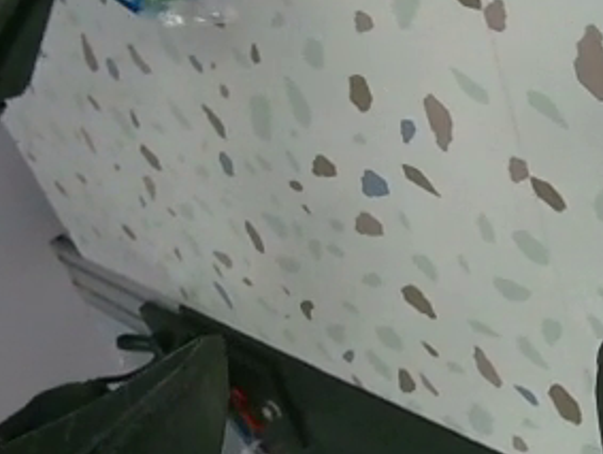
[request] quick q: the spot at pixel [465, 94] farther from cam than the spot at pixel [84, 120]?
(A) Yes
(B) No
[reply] (B)
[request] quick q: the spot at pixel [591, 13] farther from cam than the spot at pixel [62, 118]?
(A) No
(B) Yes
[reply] (A)
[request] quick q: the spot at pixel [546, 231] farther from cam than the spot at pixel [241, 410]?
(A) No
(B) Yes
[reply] (A)
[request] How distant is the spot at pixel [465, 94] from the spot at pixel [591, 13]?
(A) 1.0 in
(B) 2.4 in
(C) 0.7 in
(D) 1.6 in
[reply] (B)
